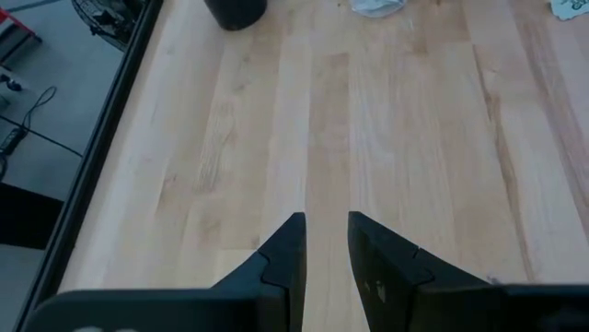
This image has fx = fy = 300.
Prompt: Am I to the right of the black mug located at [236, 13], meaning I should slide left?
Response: yes

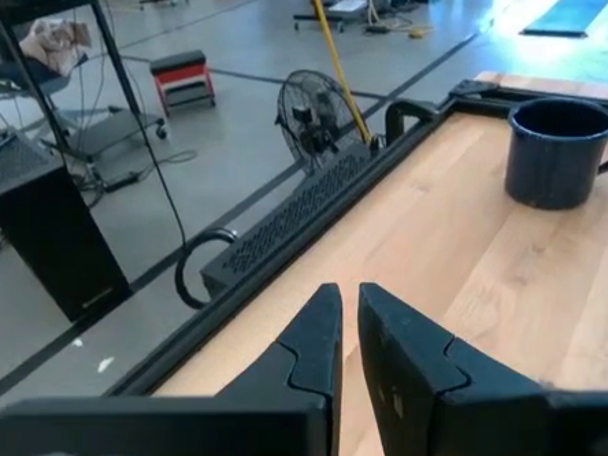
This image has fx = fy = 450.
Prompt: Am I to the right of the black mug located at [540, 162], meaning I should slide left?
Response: no

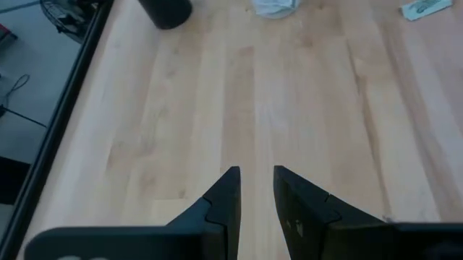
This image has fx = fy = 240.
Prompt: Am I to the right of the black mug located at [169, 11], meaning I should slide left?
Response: yes

